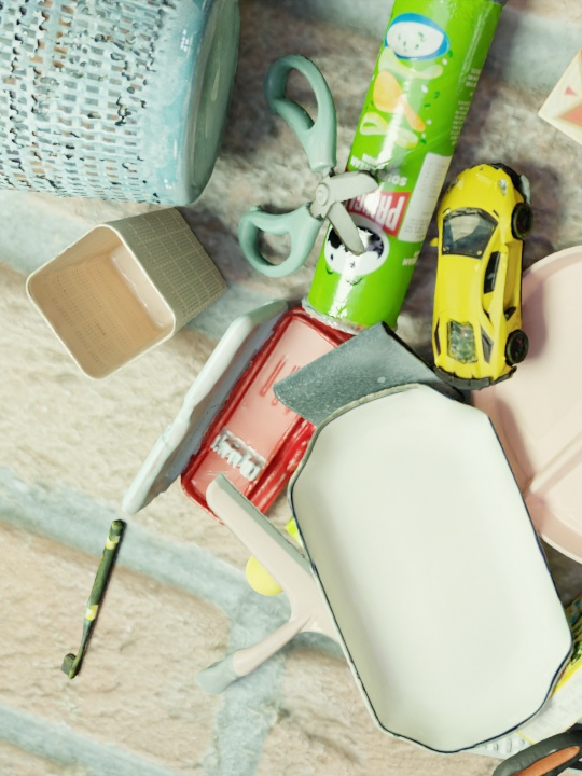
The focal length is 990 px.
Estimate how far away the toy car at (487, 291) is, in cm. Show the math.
Opposite edges: (483, 163), (476, 389)
Real span across the line of sight: about 15.6 cm
Apparent span = sqrt((483 - 476)^2 + (389 - 163)^2) = 226 px
Depth = focal length * real span / apparent span = 990 * 15.6 / 226 = 68.3 cm
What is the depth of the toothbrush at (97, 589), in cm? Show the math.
Opposite edges: (122, 520), (67, 677)
Real span across the line of sight: about 15.3 cm
Apparent span = sqrt((122 - 67)^2 + (677 - 520)^2) = 166 px
Depth = focal length * real span / apparent span = 990 * 15.3 / 166 = 91.2 cm
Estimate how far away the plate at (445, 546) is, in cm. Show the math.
Opposite edges: (368, 398), (497, 738)
Real span across the line of sight: about 26.5 cm
Apparent span = sqrt((497 - 368)^2 + (738 - 398)^2) = 364 px
Depth = focal length * real span / apparent span = 990 * 26.5 / 364 = 72.1 cm
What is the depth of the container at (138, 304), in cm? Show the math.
Opposite edges: (57, 336), (197, 237)
Real span across the line of sight: about 12.6 cm
Apparent span = sqrt((197 - 57)^2 + (336 - 237)^2) = 171 px
Depth = focal length * real span / apparent span = 990 * 12.6 / 171 = 72.9 cm
